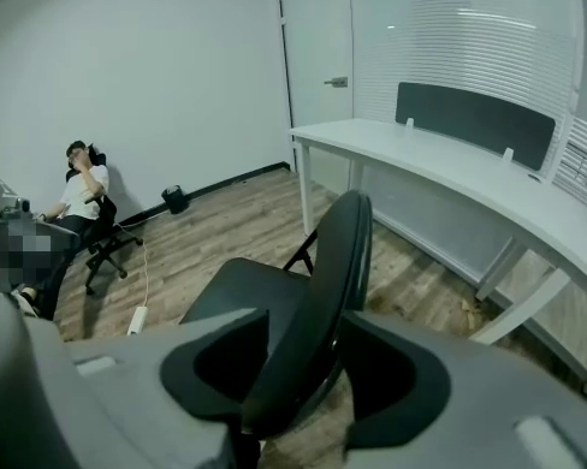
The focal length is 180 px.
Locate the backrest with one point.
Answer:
[331, 275]

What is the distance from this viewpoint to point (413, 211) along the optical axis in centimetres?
109.7

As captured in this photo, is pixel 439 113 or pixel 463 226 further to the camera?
pixel 463 226

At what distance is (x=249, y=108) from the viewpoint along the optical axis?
67.96 inches

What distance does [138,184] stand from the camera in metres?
1.600

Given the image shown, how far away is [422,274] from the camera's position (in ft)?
3.200

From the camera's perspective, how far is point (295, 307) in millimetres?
550

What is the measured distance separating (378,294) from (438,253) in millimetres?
537

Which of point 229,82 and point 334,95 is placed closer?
point 334,95

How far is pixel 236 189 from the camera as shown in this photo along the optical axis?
2083 mm

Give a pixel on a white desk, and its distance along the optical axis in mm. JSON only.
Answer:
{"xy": [457, 174], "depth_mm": 367}

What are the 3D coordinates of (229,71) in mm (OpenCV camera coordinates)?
(-682, -1642, 1401)

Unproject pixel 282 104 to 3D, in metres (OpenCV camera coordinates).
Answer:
(-0.150, -1.520, 1.824)

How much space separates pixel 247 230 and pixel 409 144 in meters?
1.278

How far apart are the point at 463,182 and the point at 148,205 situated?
2.546 metres

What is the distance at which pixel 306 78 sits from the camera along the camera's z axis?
4.420ft

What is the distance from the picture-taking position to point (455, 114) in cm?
56.6

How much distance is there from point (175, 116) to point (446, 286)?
8.703 feet

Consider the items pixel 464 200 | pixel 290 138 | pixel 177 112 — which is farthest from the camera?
pixel 290 138
